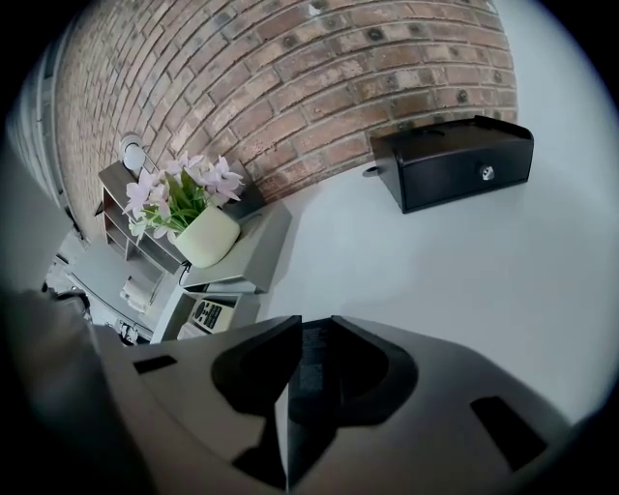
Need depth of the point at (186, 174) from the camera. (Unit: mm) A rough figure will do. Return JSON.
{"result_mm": 168}
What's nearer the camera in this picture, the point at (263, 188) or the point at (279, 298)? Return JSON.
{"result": "point at (279, 298)"}
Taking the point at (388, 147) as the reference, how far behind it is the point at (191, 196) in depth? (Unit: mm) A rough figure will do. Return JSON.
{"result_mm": 33}
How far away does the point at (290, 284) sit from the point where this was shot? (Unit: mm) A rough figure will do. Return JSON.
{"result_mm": 192}
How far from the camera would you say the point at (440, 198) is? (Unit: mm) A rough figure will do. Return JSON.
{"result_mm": 148}
